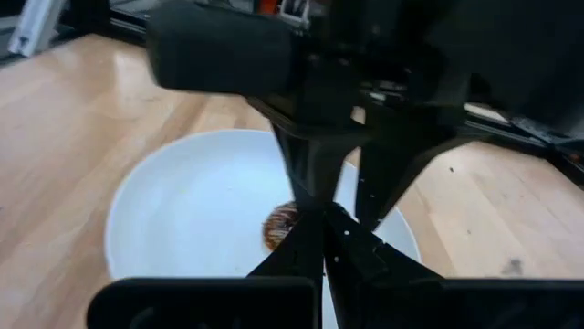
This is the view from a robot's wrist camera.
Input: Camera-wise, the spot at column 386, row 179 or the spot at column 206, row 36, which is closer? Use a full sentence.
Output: Checking the spot at column 386, row 179 against the spot at column 206, row 36, the one with less depth is the spot at column 206, row 36.
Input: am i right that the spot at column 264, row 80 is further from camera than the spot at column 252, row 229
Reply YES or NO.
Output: NO
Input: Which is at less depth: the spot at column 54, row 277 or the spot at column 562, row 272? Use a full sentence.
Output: Looking at the spot at column 54, row 277 and the spot at column 562, row 272, the camera sits closer to the spot at column 54, row 277.
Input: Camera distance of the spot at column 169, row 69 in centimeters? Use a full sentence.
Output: The spot at column 169, row 69 has a depth from the camera of 7.1 cm.
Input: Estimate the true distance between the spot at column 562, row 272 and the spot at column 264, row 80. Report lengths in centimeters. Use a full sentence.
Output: The actual distance between the spot at column 562, row 272 and the spot at column 264, row 80 is close to 32.5 cm.
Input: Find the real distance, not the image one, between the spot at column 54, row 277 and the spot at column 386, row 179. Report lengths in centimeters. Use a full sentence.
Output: Taking depth into account, the spot at column 54, row 277 and the spot at column 386, row 179 are 17.5 cm apart.
